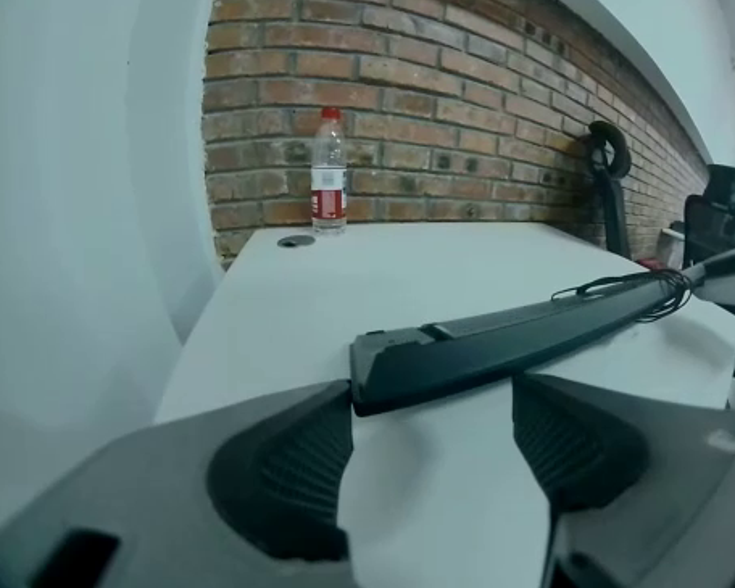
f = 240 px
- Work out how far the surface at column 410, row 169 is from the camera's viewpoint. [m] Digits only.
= 0.484
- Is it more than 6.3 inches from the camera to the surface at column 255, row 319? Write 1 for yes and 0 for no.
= 1
